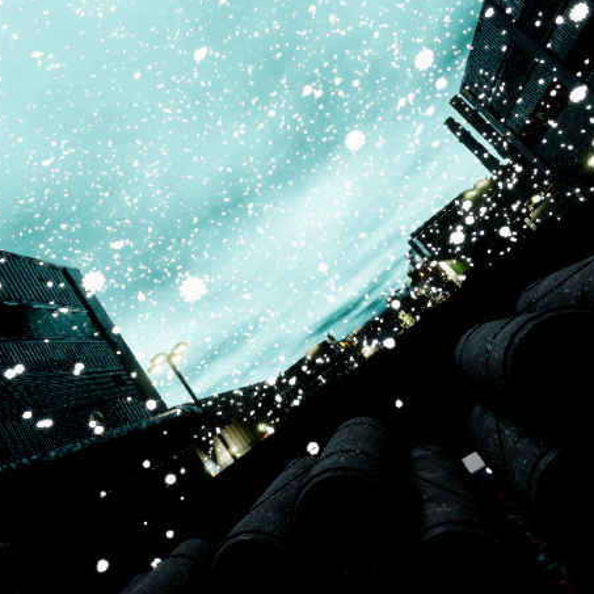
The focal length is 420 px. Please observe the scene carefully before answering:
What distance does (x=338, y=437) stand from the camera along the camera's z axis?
14.5 feet

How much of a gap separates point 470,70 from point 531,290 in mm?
31133

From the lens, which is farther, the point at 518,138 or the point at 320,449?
the point at 518,138

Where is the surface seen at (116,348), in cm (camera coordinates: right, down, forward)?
(-788, 226, 1772)

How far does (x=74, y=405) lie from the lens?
13534 millimetres

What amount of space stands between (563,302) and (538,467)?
1569 millimetres

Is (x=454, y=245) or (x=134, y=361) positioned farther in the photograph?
(x=454, y=245)

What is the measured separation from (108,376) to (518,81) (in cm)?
2886

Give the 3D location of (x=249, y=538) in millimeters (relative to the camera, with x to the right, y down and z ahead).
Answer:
(-378, 1911, 3223)

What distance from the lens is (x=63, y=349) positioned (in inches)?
593

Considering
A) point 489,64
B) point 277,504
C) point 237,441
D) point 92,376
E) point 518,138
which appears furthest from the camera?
point 237,441

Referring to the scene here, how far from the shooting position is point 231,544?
325 cm

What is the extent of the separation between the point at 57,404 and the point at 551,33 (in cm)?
2805

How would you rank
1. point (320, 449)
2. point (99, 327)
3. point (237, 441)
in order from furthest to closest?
1. point (237, 441)
2. point (99, 327)
3. point (320, 449)

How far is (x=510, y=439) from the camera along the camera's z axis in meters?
3.53

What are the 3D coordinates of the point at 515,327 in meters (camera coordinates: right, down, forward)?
(1.57, 0.23, 3.12)

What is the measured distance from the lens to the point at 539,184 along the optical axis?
70.8 metres

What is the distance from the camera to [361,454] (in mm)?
3589

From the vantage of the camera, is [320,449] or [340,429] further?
[320,449]

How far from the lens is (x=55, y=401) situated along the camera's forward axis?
12972 mm

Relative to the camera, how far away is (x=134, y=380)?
17335mm

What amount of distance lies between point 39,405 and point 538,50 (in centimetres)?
2866

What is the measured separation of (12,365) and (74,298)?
5966 millimetres
